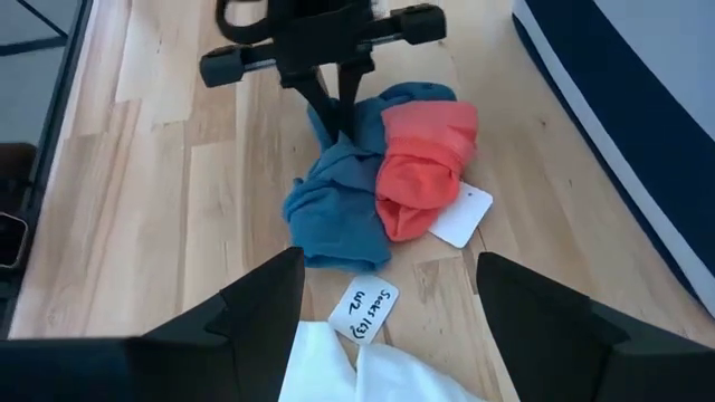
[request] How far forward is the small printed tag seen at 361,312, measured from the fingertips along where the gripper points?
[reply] ~126 mm
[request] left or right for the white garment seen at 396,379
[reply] right
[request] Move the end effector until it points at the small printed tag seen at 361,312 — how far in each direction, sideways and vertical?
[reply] left: 10 mm, then down: 113 mm
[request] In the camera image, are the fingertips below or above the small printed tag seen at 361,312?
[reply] above
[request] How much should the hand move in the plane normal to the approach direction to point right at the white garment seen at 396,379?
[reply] right: 12 mm, then down: 123 mm
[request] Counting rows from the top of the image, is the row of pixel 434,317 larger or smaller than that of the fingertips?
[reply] larger
